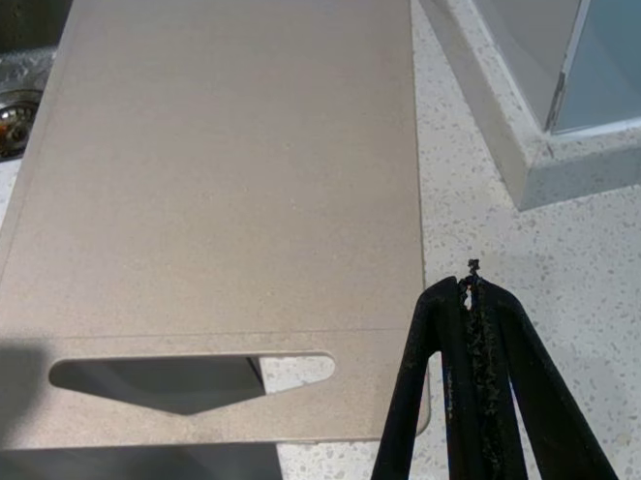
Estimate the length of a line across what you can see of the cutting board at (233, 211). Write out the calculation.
True span: about 24.7 cm
Endpoints: (7, 211), (420, 211)
Apparent span = 420 - 7 = 413 px
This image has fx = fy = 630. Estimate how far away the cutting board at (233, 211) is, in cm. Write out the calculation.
Distance = focal length * true span / apparent span = 630 * 24.7 / 413 = 37.7 cm
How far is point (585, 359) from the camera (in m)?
0.338
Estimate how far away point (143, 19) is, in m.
0.453
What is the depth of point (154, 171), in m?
0.389
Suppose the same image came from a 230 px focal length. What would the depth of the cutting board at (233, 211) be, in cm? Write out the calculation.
Distance = focal length * true span / apparent span = 230 * 24.7 / 413 = 13.8 cm
